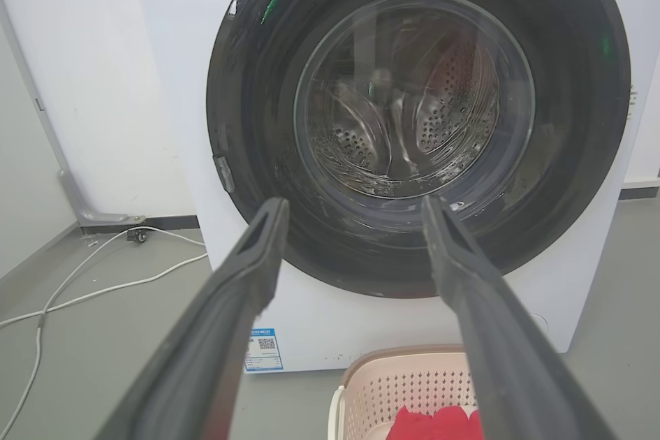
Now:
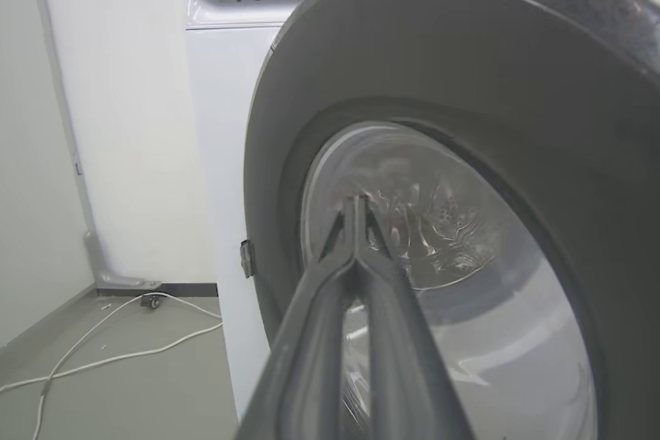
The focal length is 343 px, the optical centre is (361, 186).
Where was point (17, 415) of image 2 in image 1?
[17, 346]
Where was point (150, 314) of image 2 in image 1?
[138, 248]
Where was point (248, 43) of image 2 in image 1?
out of view
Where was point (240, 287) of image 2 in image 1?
[220, 208]
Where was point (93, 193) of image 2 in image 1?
[60, 129]
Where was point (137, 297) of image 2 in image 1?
[123, 232]
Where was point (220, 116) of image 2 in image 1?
[172, 13]
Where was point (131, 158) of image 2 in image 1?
[94, 89]
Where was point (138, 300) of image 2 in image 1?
[124, 235]
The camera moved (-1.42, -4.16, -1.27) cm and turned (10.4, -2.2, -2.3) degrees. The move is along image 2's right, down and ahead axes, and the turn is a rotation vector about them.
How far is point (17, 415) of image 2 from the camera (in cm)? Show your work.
Match in image 1: (17, 346)
Lens distortion: too large to triangulate
Depth ~ 71.6 cm
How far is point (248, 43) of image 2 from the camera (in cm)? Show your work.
Match in image 1: out of view, so can't triangulate
Depth ~ 40.2 cm
